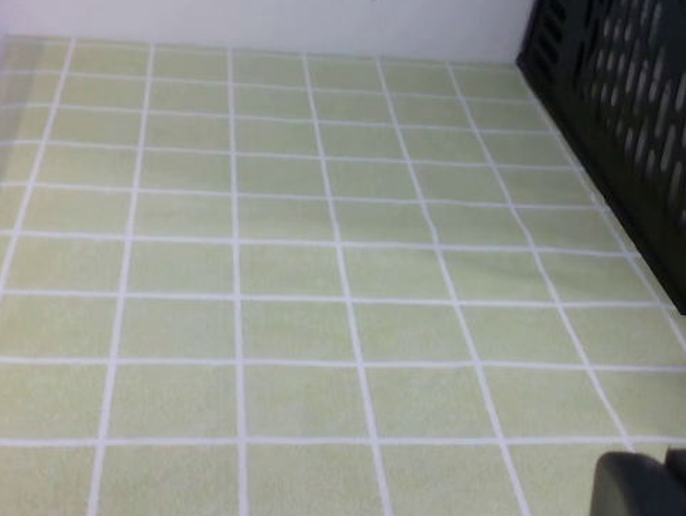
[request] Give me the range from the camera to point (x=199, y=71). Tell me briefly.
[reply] Point (x=199, y=71) lies at roughly 21.0 in from the camera.
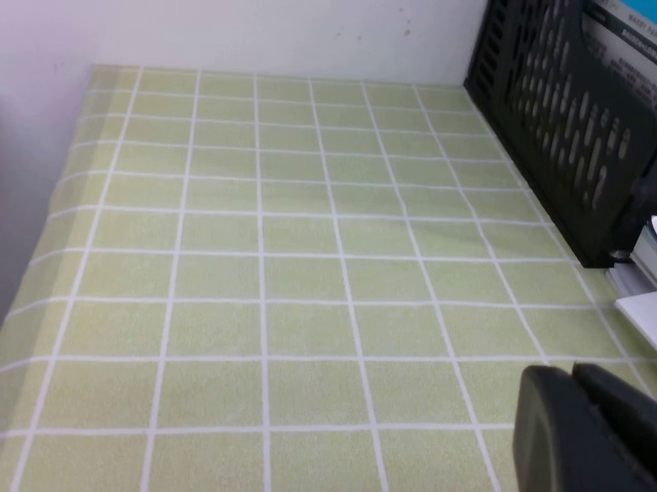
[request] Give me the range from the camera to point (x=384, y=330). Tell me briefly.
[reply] Point (x=384, y=330) lies at roughly 13.2 in from the camera.
